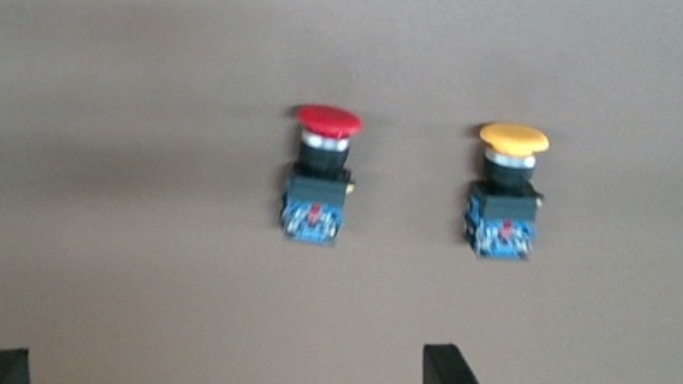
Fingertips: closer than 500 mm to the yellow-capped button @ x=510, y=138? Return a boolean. True
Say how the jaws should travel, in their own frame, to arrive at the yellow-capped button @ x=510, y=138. Right by 151 mm, up by 20 mm and forward by 221 mm
